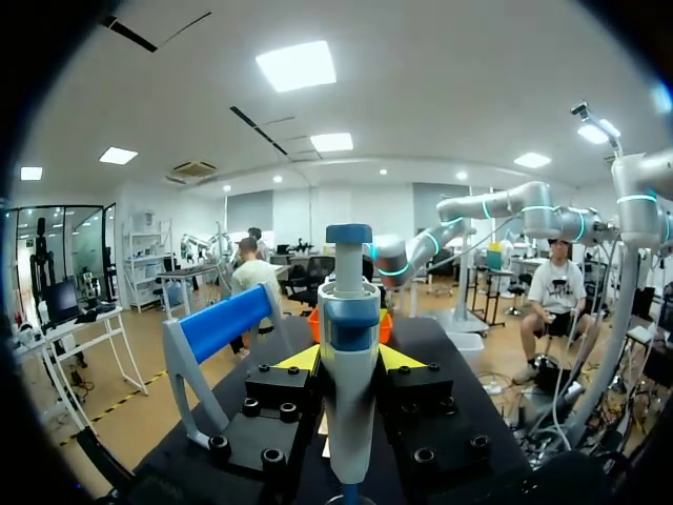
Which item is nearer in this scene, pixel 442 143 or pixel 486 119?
pixel 486 119

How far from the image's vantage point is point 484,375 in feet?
4.79

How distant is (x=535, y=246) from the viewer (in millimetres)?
3735

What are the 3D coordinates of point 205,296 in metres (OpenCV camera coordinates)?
(-3.036, 0.710, 4.090)

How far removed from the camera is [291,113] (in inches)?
84.56

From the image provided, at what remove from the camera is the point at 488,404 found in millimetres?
358

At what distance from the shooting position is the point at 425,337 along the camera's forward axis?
0.77m

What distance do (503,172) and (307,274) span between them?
14.855 feet

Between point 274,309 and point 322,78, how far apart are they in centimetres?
200.6

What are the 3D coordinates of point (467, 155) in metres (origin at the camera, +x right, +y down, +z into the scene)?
(2.236, -2.001, 3.351)

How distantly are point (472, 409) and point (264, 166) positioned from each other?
15.097 ft

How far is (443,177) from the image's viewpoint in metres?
4.71

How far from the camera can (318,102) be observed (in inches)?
77.97

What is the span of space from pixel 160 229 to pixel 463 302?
577.5cm

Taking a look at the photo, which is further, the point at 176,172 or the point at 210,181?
the point at 210,181

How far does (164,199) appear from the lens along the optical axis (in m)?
3.65

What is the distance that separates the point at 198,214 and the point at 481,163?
22.418ft

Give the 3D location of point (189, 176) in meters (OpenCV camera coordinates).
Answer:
(-3.252, -1.805, 3.534)

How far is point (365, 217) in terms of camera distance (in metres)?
5.55

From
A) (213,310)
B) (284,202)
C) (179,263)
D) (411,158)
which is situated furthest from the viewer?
(284,202)

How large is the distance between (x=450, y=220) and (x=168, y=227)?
5429 millimetres

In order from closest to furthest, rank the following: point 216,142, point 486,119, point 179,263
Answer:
point 486,119
point 216,142
point 179,263

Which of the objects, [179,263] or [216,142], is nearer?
[216,142]
